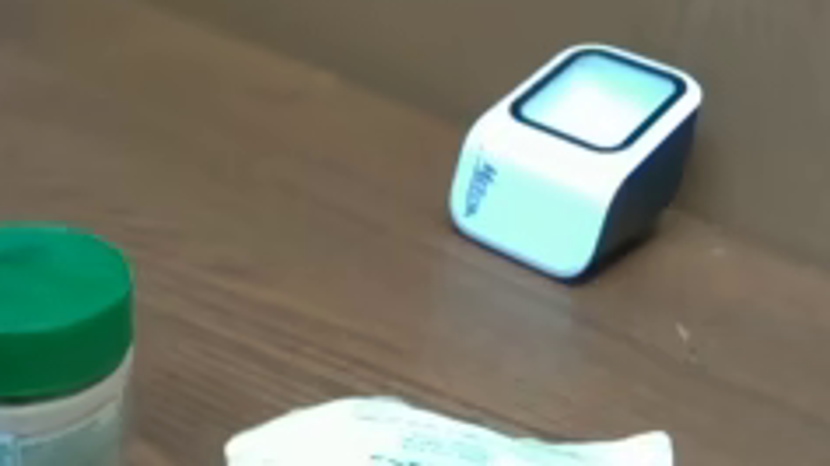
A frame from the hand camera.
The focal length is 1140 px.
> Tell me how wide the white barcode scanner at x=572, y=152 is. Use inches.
4.3 inches
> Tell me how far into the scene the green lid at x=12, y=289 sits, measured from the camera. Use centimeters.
32.8 centimeters
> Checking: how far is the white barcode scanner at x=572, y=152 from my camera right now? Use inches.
22.4 inches
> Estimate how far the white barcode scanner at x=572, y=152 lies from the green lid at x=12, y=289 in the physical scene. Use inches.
12.0 inches
